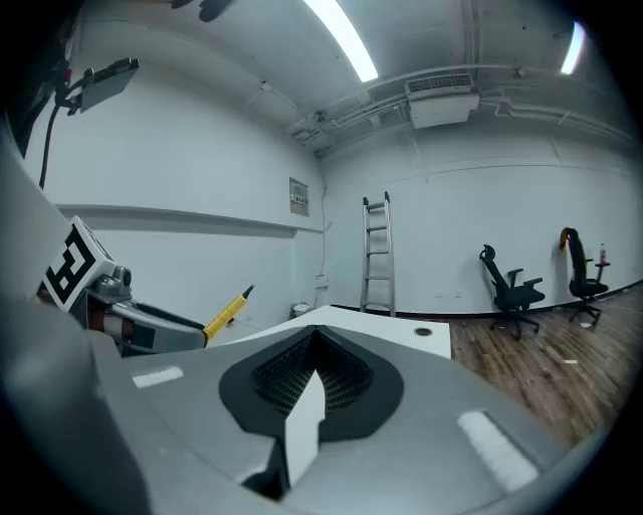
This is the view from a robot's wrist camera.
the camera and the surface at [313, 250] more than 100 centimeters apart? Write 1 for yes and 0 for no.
1

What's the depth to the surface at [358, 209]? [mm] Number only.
2424

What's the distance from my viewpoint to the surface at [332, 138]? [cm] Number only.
236.4

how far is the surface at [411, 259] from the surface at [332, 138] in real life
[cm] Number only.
247.9

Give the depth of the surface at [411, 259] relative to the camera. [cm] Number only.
199.4

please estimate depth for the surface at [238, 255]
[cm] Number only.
159.0

